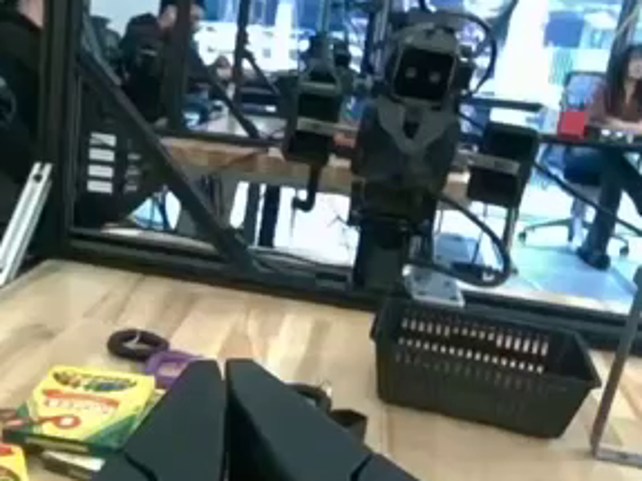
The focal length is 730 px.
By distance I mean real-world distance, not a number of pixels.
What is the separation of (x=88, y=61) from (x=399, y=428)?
48.3cm

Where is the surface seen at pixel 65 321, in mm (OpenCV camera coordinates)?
(-226, 71, 614)

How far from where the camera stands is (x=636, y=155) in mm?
3623

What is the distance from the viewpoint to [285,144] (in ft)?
1.99

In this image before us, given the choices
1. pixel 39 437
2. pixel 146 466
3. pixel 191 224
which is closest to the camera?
pixel 146 466

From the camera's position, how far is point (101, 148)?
2.812ft

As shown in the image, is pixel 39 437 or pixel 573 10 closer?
pixel 39 437

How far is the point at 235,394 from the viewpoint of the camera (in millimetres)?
91

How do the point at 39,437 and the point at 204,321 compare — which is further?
the point at 204,321

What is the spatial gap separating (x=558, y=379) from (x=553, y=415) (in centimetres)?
3.0

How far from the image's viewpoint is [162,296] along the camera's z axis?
719 mm

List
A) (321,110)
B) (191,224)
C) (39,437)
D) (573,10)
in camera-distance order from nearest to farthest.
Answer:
(39,437), (321,110), (191,224), (573,10)

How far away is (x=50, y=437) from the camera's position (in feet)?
1.31

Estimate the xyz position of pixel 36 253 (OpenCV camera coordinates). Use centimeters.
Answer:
(-31.8, 1.4, 77.2)

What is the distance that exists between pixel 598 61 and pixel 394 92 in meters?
3.32

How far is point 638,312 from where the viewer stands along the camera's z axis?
518 mm

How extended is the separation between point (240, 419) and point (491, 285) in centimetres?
75.9

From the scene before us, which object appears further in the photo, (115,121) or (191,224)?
(191,224)

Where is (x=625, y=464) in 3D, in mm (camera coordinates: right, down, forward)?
(202, 154, 539)

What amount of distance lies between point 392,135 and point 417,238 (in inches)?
8.99

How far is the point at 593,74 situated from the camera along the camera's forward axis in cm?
361.0

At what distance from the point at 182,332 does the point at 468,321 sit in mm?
246

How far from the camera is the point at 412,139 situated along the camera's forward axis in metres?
0.56
